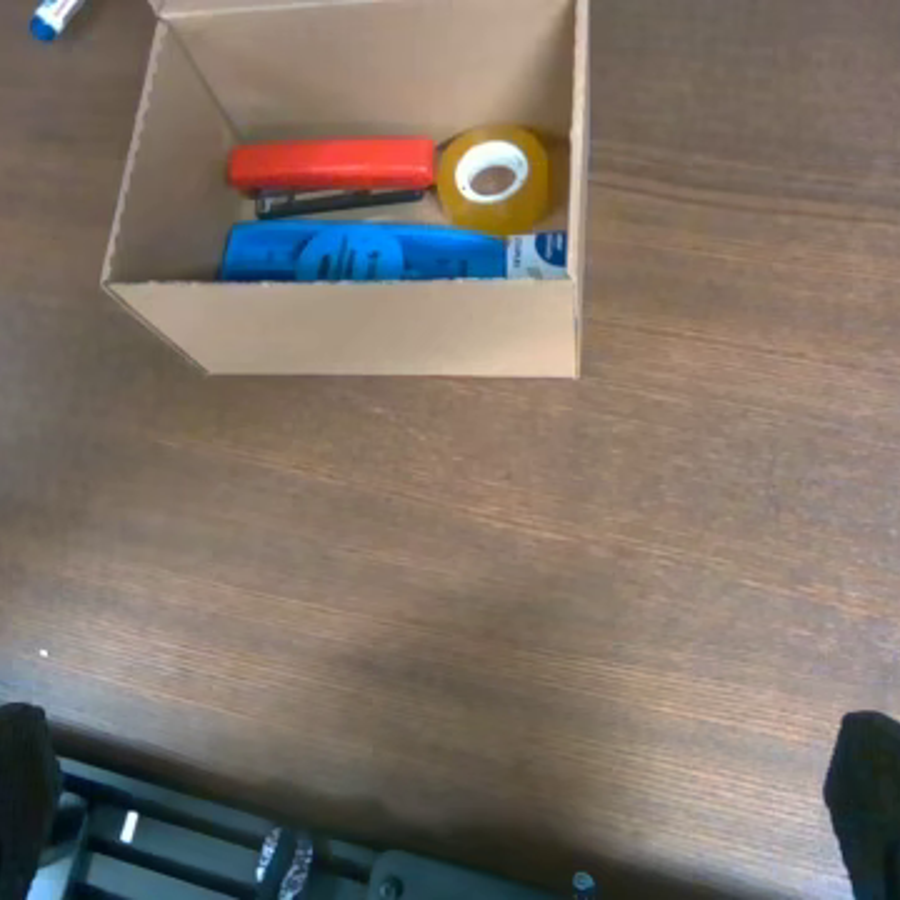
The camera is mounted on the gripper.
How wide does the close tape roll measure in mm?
55 mm

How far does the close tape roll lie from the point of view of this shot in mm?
419 mm

